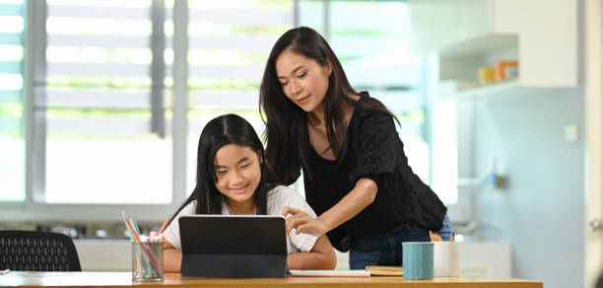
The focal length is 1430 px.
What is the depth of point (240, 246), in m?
3.890
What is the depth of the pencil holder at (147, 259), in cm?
381.4
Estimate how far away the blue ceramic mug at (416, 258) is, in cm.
389.7
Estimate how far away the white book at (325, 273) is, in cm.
398.3
